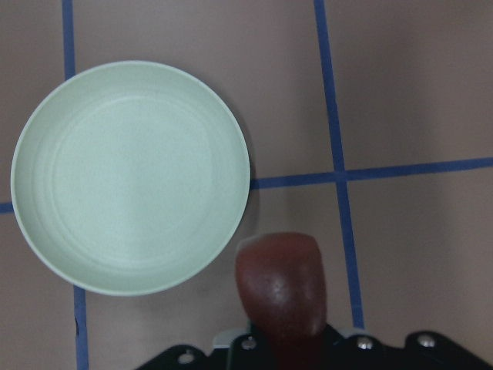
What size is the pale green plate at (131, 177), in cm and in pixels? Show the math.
Actual span ~ 20.0 cm
Edges: (11, 178), (249, 178)
Span in pixels = 249 - 11 = 238 px
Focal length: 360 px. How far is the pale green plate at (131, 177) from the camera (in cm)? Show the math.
Distance = focal length * actual span / span in pixels = 360 * 20.0 / 238 = 30.3 cm
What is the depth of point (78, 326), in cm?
31.1
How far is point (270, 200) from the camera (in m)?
0.323
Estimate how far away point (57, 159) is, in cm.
30.8
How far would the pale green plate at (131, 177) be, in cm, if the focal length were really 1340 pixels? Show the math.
Distance = focal length * actual span / span in pixels = 1340 * 20.0 / 238 = 112.6 cm
